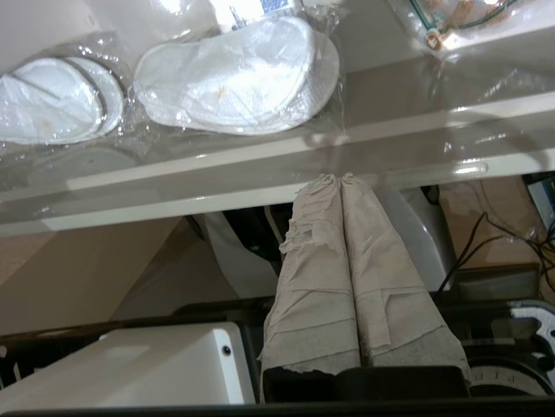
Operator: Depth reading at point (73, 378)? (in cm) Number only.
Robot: 32.7
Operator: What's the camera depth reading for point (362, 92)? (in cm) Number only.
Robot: 38.6
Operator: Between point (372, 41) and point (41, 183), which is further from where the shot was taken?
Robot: point (41, 183)
